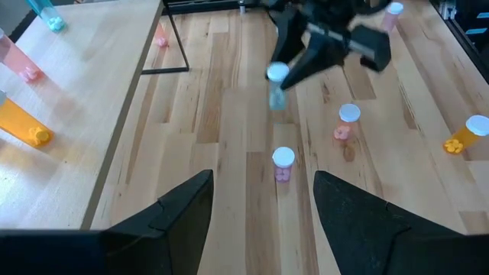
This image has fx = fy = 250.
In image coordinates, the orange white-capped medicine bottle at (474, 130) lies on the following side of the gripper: right.
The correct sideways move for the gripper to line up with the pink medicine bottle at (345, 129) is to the right.
